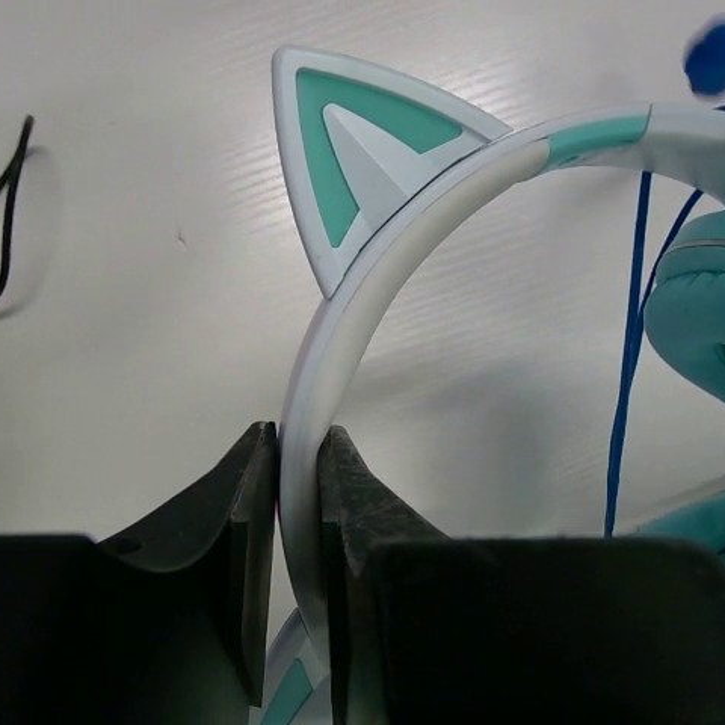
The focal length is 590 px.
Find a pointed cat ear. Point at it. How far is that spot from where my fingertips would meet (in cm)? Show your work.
Where the fingertips would meet: at (298, 435), depth ≈ 14.9 cm
Pointed cat ear: at (366, 132), depth ≈ 12.4 cm
Ahead = object depth − fingertip depth = 12.4 − 14.9 = -2.5 cm
Right of the fingertips ≈ 1.5 cm
Down from the fingertips ≈ -6.6 cm
Total distance = √(ahead² + right² + down²) = √((-2.5)² + 1.5² + (-6.6)²) = 7.2 cm
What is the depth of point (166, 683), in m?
0.057
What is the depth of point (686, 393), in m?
0.277
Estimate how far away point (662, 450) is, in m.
0.276
